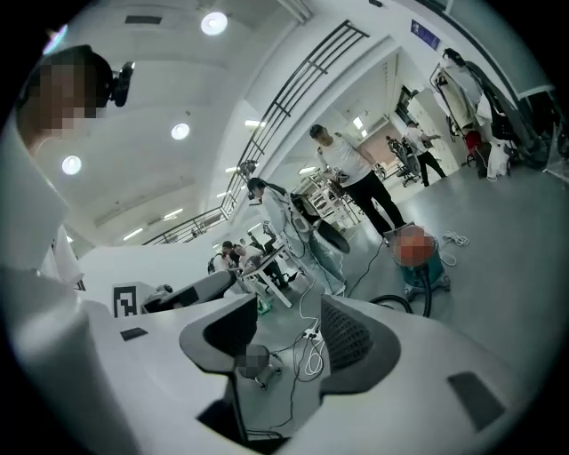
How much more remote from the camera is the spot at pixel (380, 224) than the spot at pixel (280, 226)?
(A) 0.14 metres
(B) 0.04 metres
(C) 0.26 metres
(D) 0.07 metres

C

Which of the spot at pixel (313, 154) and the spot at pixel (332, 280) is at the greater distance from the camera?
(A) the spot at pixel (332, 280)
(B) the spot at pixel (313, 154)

B

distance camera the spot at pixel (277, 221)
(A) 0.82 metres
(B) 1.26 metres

B

